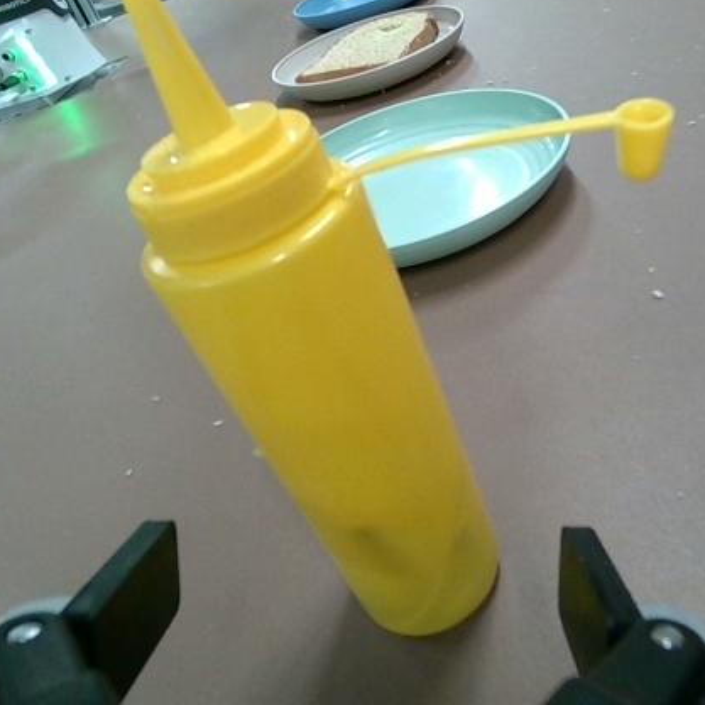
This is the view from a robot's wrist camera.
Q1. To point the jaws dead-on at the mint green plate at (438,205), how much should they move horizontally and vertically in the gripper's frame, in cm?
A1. Right 2.5 cm, up 9.0 cm.

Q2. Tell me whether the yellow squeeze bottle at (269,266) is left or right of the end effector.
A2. Left.

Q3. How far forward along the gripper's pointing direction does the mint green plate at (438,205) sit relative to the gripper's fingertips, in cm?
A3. 23.0 cm.

